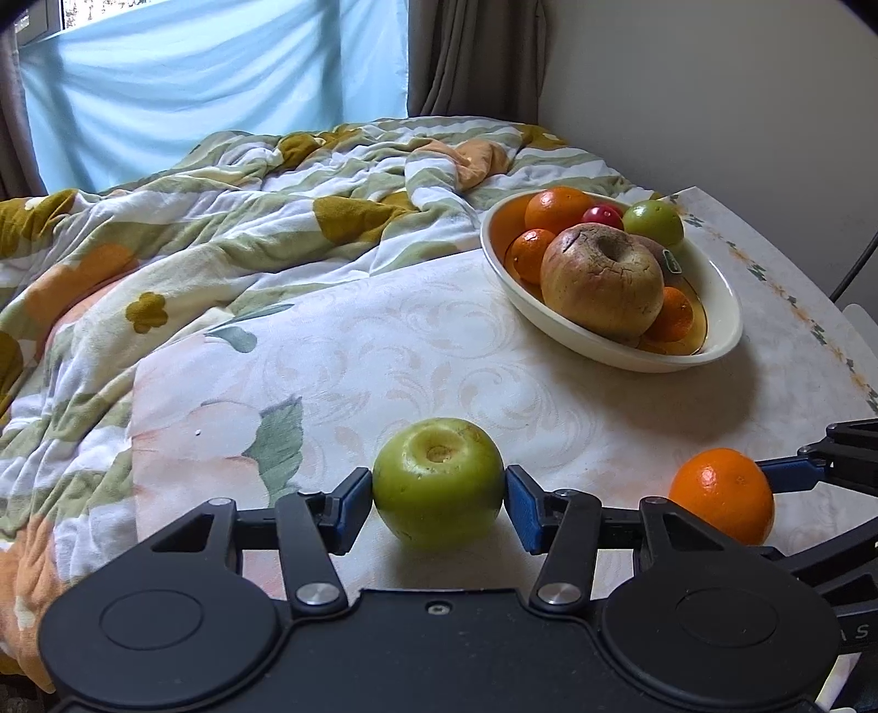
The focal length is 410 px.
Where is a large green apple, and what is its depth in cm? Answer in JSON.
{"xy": [437, 476], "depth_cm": 13.2}
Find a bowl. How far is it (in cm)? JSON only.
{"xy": [504, 221], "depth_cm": 28.0}
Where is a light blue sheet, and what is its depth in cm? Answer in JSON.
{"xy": [159, 92], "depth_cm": 79.6}
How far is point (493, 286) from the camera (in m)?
0.274
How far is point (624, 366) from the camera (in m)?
0.210
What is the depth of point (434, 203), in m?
0.580
